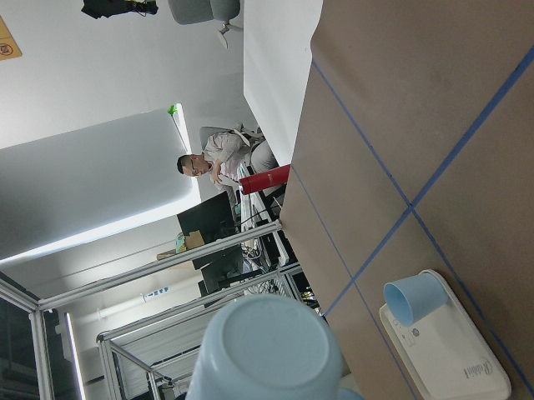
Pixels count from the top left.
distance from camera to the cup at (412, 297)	62.8 centimetres
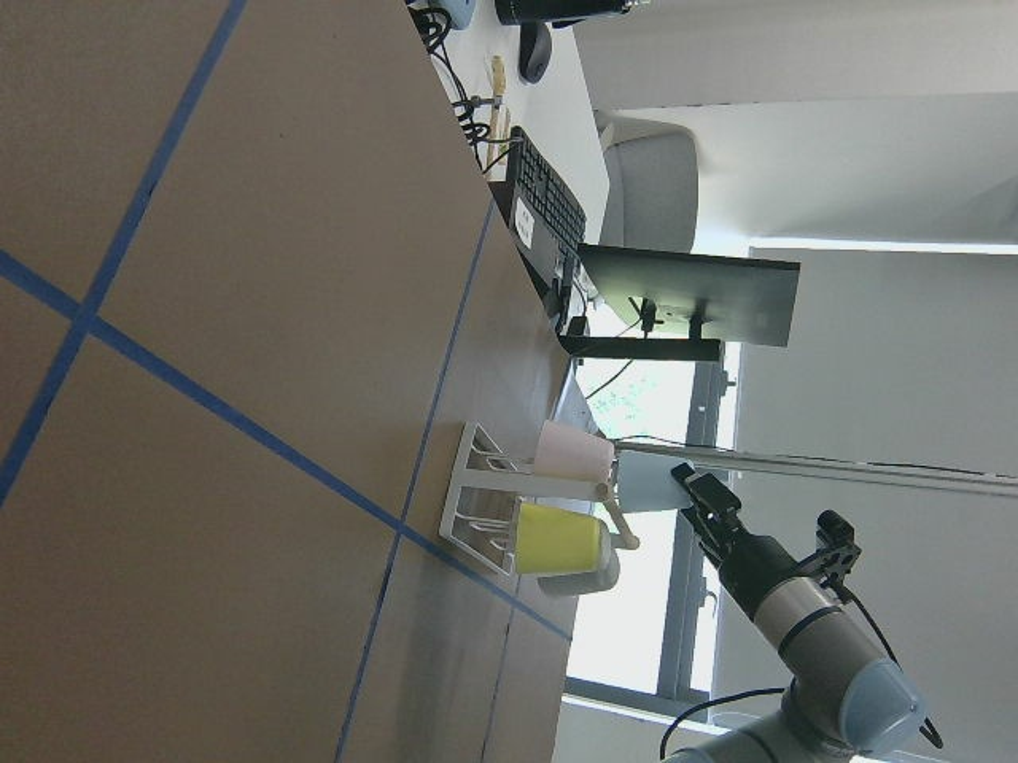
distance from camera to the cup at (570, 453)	80.8 centimetres
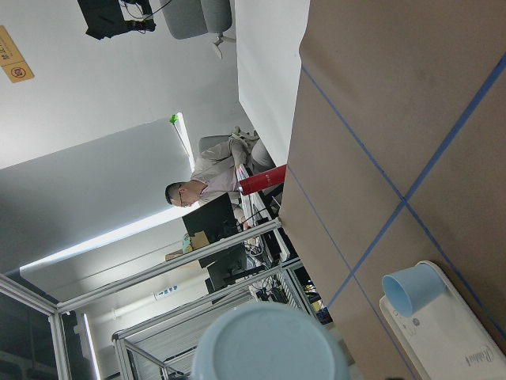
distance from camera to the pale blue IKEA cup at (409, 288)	61.4 centimetres
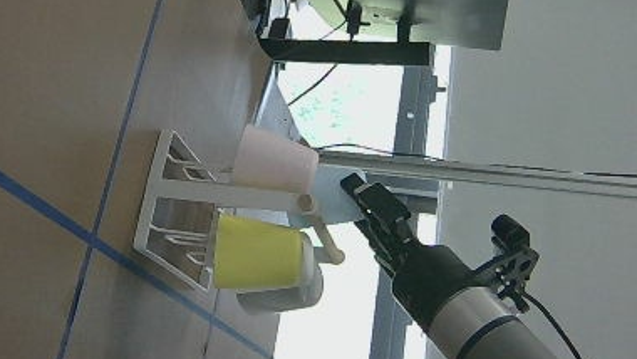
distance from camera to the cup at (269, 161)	80.9 centimetres
